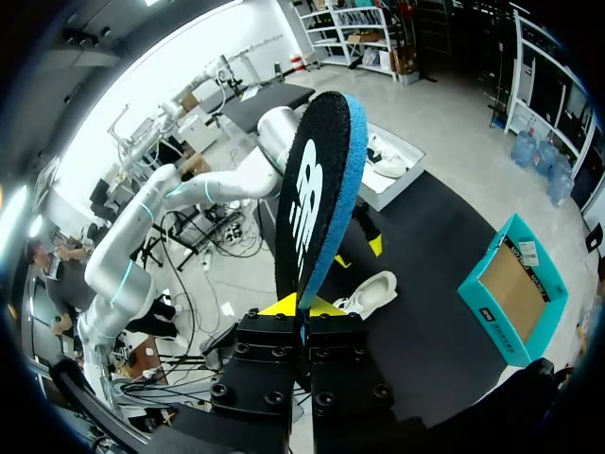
Give an estimate of the distance between the surface at (x=425, y=369) and the shoe at (x=374, y=291).
Answer: 31 cm.
Report the depth value at the shoe at (x=374, y=291).
Answer: 52 cm.
Let me check the distance from the surface at (x=321, y=83) to the surface at (x=267, y=53).
Answer: 171 cm.
For this image, determine the depth of the surface at (x=219, y=228).
Answer: 197 cm.
